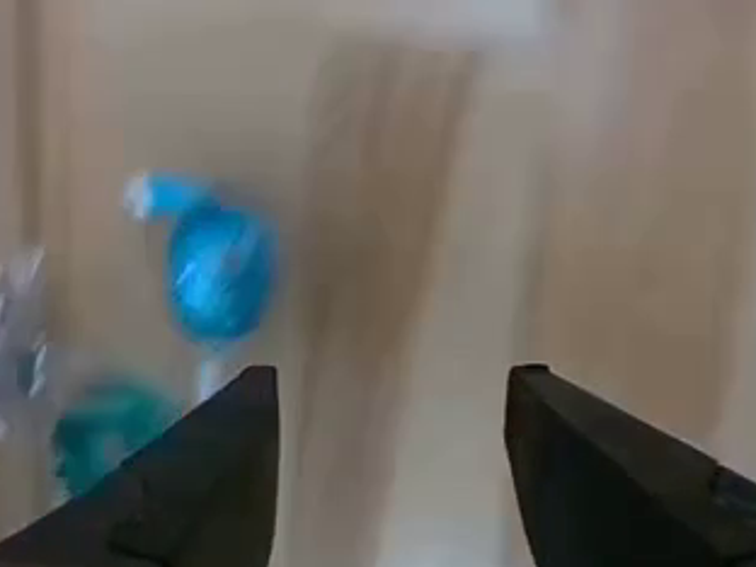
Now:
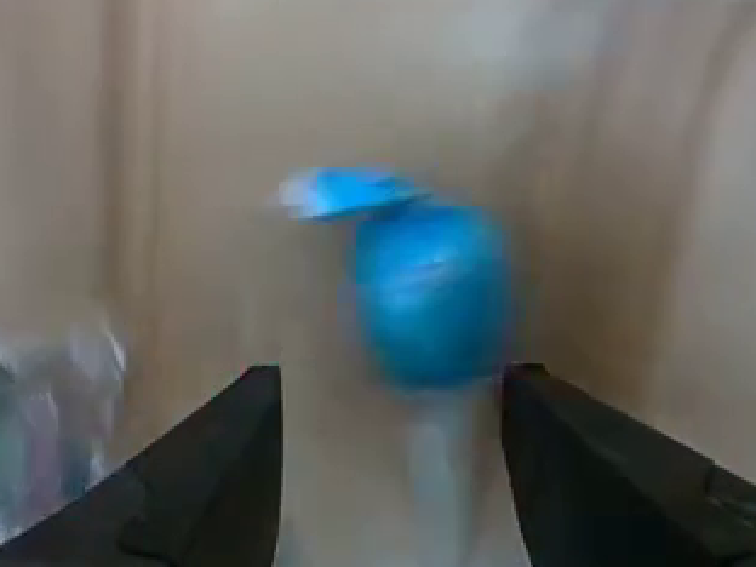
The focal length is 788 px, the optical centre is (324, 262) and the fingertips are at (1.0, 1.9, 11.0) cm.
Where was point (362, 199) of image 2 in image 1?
[174, 207]
